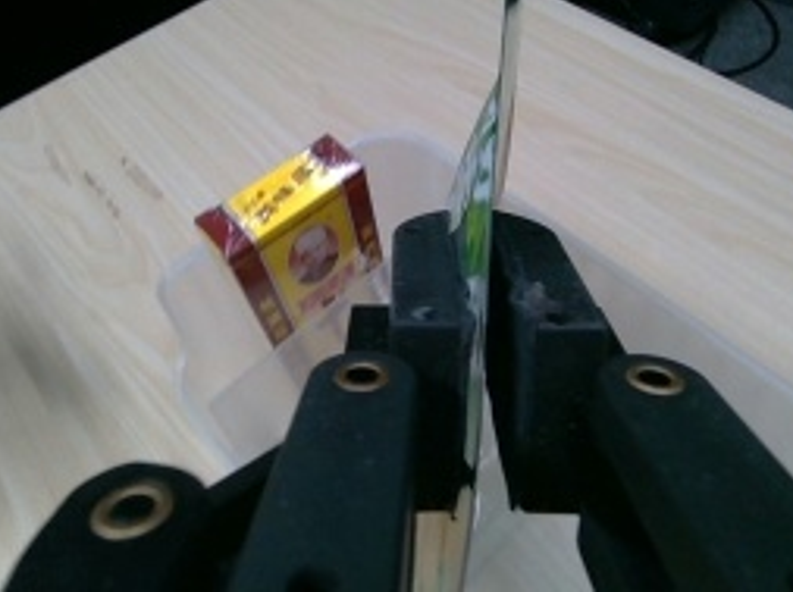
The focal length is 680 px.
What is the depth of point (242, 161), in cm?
43.1
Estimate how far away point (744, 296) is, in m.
0.338
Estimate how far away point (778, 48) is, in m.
1.432
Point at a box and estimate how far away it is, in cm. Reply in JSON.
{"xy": [293, 233], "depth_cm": 23.9}
